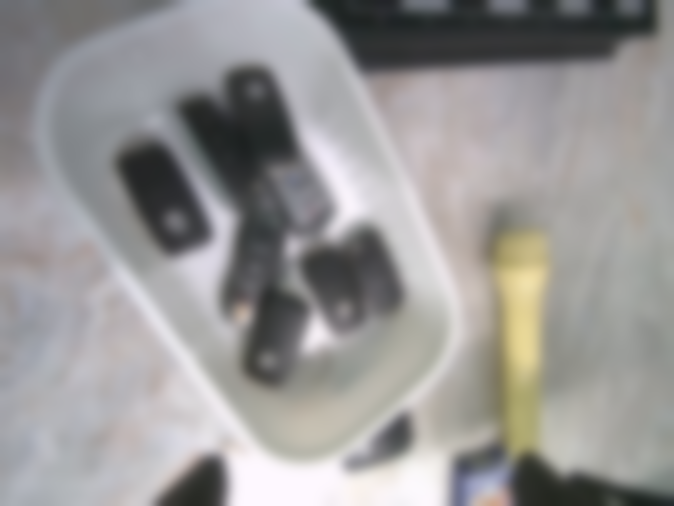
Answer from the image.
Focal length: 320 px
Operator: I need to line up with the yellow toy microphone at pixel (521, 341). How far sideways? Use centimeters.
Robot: 14.5 centimeters to the right.
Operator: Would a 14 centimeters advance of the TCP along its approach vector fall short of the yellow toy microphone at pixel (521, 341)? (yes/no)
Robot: Yes.
